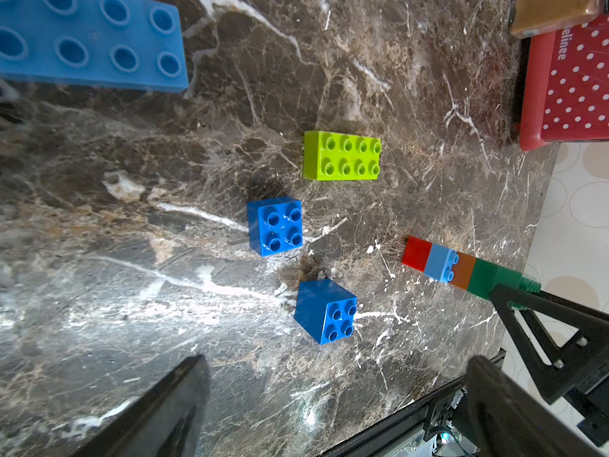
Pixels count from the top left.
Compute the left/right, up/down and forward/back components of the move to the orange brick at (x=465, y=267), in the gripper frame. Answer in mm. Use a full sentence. In the end effector's own frame, reaching the orange brick at (x=465, y=267) takes a move of 127 millimeters to the right, 66 millimeters down and 147 millimeters forward.
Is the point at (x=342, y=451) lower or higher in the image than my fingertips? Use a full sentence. In the image, the point at (x=342, y=451) appears lower than the fingertips.
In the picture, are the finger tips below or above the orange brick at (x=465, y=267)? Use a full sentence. In the picture, the finger tips are below the orange brick at (x=465, y=267).
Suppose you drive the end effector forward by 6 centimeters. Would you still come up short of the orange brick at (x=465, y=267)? Yes.
